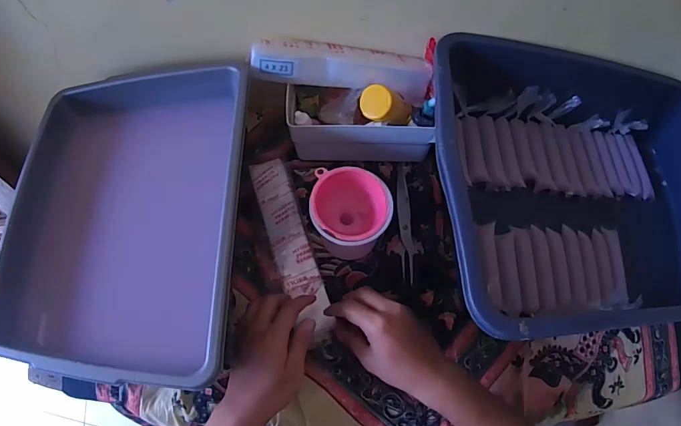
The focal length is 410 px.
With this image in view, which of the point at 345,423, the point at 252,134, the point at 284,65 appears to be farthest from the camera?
the point at 252,134

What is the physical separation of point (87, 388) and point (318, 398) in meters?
0.295

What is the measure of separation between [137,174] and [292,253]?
0.738ft

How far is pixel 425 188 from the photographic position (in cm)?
54.2

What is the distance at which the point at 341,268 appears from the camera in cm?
49.8

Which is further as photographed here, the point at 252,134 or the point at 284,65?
the point at 252,134

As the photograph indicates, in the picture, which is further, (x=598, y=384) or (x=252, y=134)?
(x=252, y=134)

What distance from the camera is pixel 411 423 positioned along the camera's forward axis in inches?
16.32

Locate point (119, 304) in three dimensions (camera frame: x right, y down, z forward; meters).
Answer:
(-0.273, 0.114, 0.447)

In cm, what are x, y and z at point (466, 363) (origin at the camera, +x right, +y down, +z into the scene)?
(15.4, 17.4, 44.7)

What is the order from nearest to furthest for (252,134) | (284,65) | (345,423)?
(345,423) → (284,65) → (252,134)

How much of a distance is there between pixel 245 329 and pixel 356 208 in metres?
0.187

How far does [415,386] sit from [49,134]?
0.541 metres

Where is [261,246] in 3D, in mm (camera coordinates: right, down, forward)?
(-97, 41, 497)

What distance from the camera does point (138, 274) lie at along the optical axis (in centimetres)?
46.5

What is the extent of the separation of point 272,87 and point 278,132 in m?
0.086

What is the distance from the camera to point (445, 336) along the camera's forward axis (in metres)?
0.461

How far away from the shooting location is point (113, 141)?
469 millimetres

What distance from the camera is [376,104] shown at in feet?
1.583

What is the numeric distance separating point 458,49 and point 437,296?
0.307 metres

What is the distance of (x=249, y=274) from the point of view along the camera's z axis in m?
0.485

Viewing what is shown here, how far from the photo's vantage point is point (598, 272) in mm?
472
